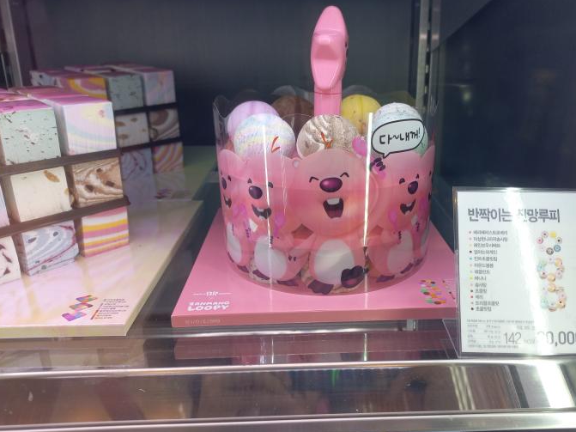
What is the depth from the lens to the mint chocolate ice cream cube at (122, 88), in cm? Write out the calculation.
Edge pixels: (100, 74), (143, 106)
Actual size across the view ≈ 7.3 cm
Size in the image = √((143 − 100)² + (106 − 74)²) = 54 px
Focal length ≈ 500 px
Distance from the camera = focal length × actual size ÷ size in the image = 500 × 7.3 ÷ 54 = 67.6 cm
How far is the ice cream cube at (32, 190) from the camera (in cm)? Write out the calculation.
Edge pixels: (6, 200), (68, 187)
Actual size across the view ≈ 5.4 cm
Size in the image = √((68 − 6)² + (200 − 187)²) = 63 px
Distance from the camera = focal length × actual size ÷ size in the image = 500 × 5.4 ÷ 63 = 42.9 cm
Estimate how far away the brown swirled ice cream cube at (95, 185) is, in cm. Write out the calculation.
Edge pixels: (69, 186), (122, 177)
Actual size across the view ≈ 4.9 cm
Size in the image = √((122 − 69)² + (186 − 177)²) = 54 px
Distance from the camera = focal length × actual size ÷ size in the image = 500 × 4.9 ÷ 54 = 45.4 cm
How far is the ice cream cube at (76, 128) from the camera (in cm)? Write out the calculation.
Edge pixels: (43, 102), (110, 102)
Actual size across the view ≈ 5.9 cm
Size in the image = 110 − 43 = 67 px
Distance from the camera = focal length × actual size ÷ size in the image = 500 × 5.9 ÷ 67 = 44.0 cm
